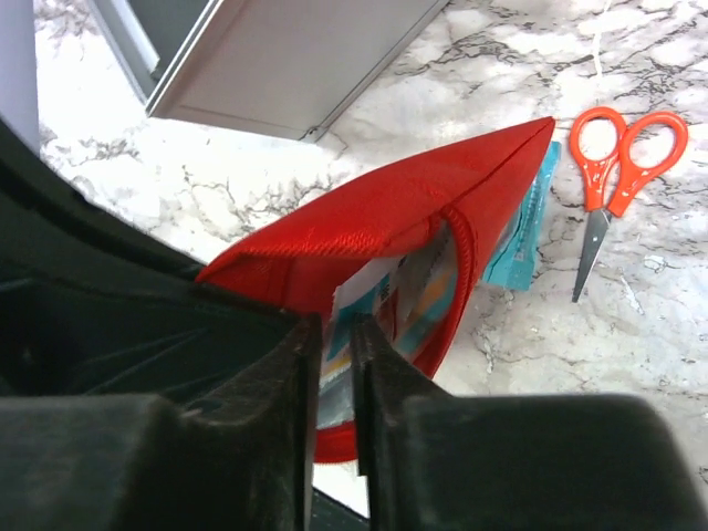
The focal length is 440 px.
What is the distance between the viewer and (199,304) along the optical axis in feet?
0.420

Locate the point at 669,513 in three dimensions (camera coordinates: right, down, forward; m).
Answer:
(0.021, 0.017, 0.029)

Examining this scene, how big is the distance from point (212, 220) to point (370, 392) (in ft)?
0.960

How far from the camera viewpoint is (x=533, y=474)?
31 millimetres

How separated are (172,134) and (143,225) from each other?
9.1 cm

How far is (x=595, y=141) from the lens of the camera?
20.1 centimetres

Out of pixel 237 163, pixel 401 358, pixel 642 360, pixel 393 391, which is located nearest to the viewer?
pixel 393 391

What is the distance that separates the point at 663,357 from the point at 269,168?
0.837 feet

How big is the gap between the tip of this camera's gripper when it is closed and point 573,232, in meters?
0.134

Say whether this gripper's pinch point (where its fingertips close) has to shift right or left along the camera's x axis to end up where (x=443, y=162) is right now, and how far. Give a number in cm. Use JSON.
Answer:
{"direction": "right", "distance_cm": 3.3}

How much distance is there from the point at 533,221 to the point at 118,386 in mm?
190

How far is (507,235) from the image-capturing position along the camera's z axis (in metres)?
0.223

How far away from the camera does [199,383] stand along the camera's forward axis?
14.5 cm

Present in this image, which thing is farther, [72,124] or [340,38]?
[72,124]

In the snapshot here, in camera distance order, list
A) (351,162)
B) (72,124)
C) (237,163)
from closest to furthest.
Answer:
(351,162)
(237,163)
(72,124)

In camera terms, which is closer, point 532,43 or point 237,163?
point 532,43

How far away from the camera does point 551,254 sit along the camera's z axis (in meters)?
0.218

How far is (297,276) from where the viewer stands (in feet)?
0.468

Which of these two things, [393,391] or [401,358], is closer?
[393,391]

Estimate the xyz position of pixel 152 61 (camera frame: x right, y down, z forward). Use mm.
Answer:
(-90, -91, 191)

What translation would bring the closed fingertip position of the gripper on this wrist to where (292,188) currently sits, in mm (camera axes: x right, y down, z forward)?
(-37, -72, 149)

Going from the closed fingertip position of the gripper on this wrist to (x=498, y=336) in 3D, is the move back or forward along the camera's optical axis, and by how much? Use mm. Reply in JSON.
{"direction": "forward", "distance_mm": 89}

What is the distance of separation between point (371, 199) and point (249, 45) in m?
0.113

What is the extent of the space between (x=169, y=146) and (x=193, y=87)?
19.9cm

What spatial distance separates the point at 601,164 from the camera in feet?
0.654

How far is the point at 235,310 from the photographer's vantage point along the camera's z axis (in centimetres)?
13.5

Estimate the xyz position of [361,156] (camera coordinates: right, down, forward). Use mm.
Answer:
(3, -68, 267)
